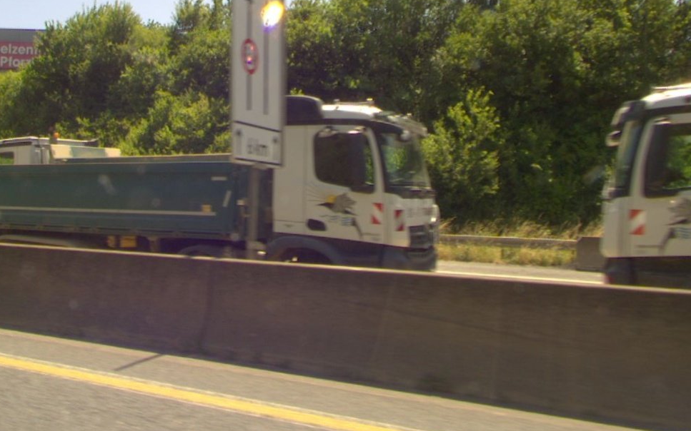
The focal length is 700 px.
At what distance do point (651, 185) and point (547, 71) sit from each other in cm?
2192

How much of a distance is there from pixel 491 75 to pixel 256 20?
952 inches

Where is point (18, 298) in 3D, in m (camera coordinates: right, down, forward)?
(-3.48, 0.88, 7.08)

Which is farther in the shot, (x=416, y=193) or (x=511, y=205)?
(x=511, y=205)

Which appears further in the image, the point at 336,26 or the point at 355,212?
the point at 336,26

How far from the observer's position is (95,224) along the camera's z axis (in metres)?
11.4

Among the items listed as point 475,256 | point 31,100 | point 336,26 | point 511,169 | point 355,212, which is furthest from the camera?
point 31,100

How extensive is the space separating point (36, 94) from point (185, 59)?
14.1 metres

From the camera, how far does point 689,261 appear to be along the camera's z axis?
892 centimetres

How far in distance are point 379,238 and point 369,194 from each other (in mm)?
642

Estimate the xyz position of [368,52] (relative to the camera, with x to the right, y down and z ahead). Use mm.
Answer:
(1051, -7787, 35145)

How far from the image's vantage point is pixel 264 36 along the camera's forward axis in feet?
25.9

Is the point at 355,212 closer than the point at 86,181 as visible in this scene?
Yes

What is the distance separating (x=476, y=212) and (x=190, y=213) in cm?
1834

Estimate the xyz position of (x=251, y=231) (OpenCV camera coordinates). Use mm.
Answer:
(-1489, 249, 10994)

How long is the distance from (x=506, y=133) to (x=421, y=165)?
1833 cm

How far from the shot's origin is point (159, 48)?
143 ft

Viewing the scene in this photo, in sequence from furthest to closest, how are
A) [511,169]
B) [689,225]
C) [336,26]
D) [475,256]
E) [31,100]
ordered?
[31,100]
[336,26]
[511,169]
[475,256]
[689,225]

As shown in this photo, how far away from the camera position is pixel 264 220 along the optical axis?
1144cm

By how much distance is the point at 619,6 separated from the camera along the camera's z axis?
33598 mm

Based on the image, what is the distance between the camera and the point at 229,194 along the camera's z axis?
10.5 meters

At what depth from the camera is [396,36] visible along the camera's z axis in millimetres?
33802

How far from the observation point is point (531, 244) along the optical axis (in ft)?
75.2
